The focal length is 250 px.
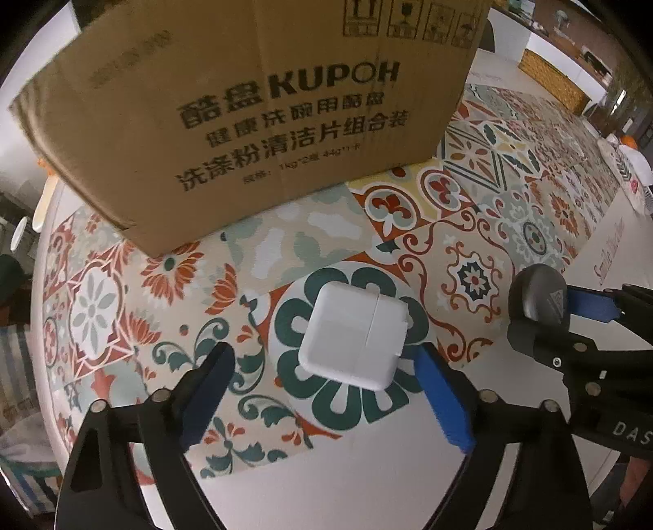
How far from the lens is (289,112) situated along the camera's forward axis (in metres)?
0.10

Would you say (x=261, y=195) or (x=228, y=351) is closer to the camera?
(x=228, y=351)

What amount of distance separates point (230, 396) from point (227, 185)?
118mm

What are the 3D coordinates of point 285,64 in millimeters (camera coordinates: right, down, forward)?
(-16, -85, 72)

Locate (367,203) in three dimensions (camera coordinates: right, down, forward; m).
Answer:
(0.030, -0.051, 0.166)

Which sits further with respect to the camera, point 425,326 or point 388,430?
point 425,326

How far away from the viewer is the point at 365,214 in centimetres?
16.4

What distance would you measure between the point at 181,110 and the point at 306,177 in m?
0.09

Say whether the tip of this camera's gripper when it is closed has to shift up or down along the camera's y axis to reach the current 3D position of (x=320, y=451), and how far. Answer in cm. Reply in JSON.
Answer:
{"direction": "down", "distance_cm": 6.0}

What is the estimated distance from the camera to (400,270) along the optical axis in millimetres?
150

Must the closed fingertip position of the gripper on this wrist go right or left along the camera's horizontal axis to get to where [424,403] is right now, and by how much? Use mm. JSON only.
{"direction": "right", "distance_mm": 58}

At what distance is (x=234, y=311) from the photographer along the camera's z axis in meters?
0.14

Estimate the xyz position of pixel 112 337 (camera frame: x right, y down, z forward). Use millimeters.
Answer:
(-157, 45, 132)

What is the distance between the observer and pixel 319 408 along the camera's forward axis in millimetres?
122

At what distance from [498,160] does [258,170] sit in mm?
235

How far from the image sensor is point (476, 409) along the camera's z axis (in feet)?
0.20

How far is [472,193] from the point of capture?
0.17 m

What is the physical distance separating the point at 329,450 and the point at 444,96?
22.0 centimetres

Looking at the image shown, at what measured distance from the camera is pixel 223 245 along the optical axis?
15.6 centimetres

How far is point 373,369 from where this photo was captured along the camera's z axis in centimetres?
10.1

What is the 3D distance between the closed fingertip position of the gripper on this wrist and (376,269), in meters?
0.05

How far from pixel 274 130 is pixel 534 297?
156mm

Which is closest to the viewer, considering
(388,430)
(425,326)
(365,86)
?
(365,86)

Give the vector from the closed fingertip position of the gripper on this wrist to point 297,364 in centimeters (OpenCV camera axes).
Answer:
(-1.4, 1.3, 0.0)

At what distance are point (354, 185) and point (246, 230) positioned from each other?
8.2 cm

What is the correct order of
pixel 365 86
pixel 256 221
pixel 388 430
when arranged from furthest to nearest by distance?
pixel 256 221
pixel 388 430
pixel 365 86
